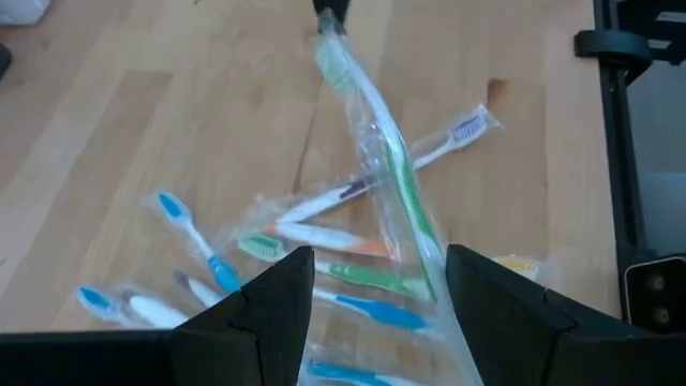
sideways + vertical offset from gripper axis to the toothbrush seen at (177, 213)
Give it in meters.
Go 0.136 m to the left and 0.045 m down.
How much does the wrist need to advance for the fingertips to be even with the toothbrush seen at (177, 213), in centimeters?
The toothbrush seen at (177, 213) is 14.1 cm ahead.
